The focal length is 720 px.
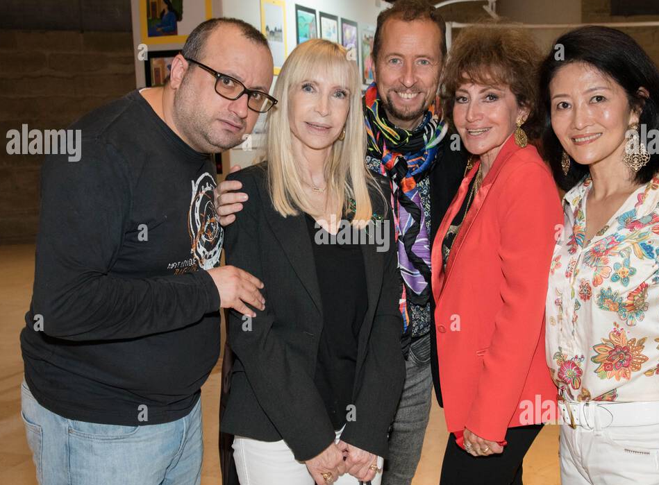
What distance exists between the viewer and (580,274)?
203cm

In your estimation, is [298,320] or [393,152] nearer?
[298,320]

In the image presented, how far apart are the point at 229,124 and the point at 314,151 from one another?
1.22 ft

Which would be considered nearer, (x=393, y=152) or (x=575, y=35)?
(x=575, y=35)

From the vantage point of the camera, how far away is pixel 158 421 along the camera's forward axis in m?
2.07

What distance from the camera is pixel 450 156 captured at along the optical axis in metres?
2.73

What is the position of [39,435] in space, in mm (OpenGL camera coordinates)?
(-825, -551, -2065)

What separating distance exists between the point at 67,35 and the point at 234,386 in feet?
47.4

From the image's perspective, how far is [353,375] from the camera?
2324 millimetres

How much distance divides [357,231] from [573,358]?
0.76 m

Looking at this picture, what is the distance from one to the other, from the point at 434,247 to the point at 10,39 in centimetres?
1443

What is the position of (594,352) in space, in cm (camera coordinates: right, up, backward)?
(74, -31, -199)

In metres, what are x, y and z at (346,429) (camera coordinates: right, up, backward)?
(0.06, -0.60, -2.28)

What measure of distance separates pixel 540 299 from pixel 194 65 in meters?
1.22

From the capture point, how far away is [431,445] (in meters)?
4.66

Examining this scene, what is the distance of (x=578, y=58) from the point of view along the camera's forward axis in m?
2.08

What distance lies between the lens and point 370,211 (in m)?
2.35

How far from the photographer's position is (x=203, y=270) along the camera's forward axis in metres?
2.11

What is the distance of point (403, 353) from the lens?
2.56 meters

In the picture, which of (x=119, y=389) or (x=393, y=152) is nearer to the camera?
(x=119, y=389)

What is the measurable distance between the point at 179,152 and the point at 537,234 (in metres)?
1.07
